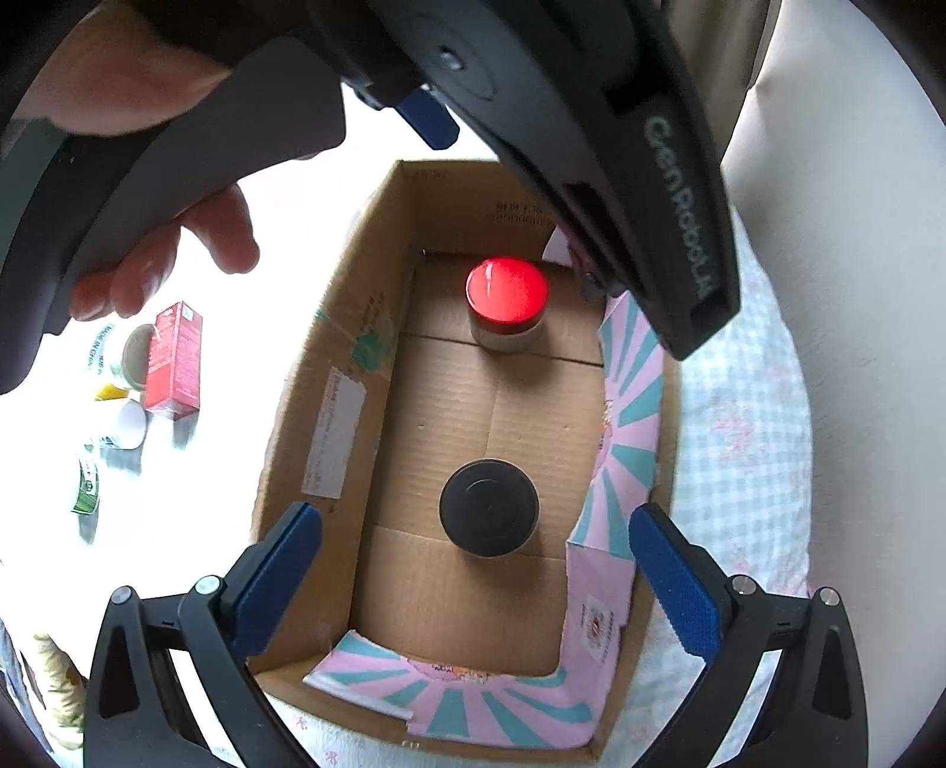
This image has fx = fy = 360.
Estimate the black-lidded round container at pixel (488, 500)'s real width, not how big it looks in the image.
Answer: about 5.2 cm
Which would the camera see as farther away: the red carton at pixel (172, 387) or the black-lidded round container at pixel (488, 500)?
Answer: the red carton
